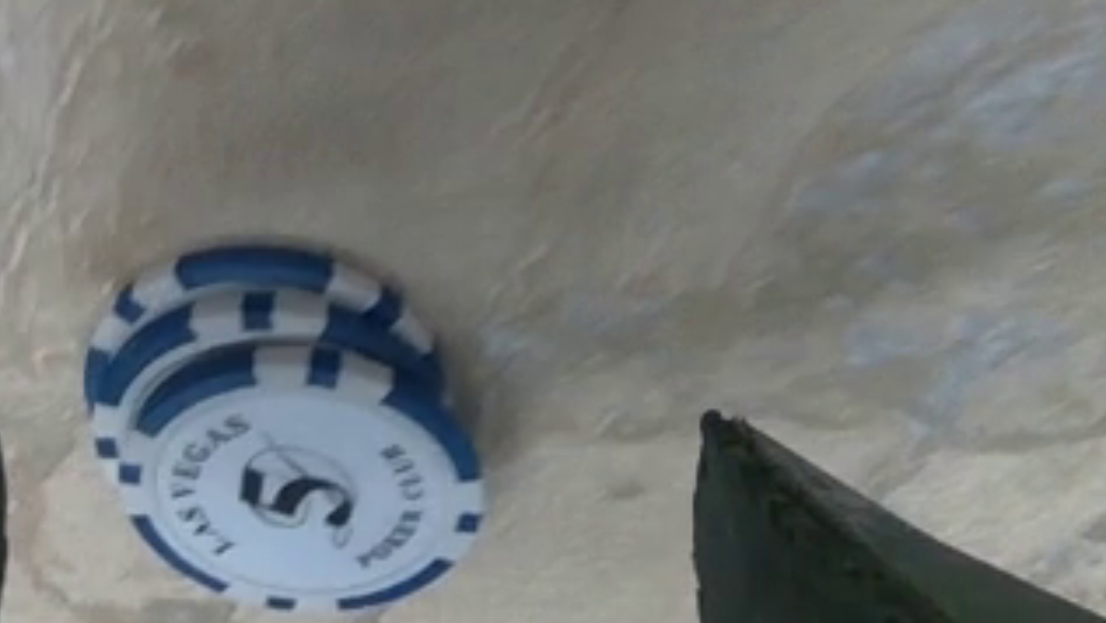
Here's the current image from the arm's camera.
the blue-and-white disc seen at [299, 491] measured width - 1.6 inches
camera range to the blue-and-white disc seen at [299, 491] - 6.6 inches
